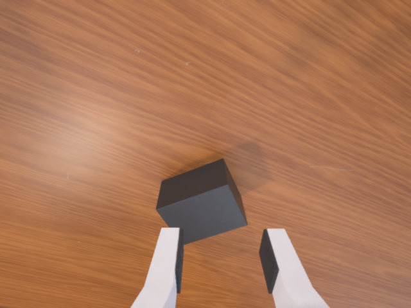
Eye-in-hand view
Please tell me the depth of the block seen at (202, 202) as seen from the camera. Report lengths in inches.

about 6.7 in

Along the viewing direction, how far away is the point at (179, 68), in inches?

about 6.0 in

Next: the point at (158, 201) or the point at (154, 59), which is closer to the camera?

the point at (154, 59)

